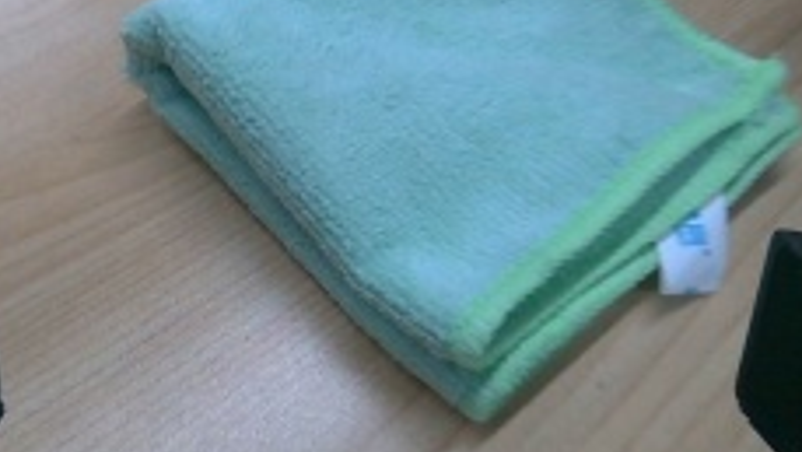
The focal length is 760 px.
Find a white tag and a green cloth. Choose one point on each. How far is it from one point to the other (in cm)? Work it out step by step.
White tag: at (691, 250), depth ~ 16.8 cm
Green cloth: at (460, 106), depth ~ 16.8 cm
Difference across the image ~ 6.1 cm
Depth difference = 16.8 - 16.8 = 0.0 cm
Distance = sqrt(difference across the image**2 + depth difference**2) = sqrt(6.1**2 + 0.0**2) = 6.1 cm
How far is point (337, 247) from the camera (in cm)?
15.3
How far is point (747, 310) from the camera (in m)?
0.17
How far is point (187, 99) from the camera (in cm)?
17.8
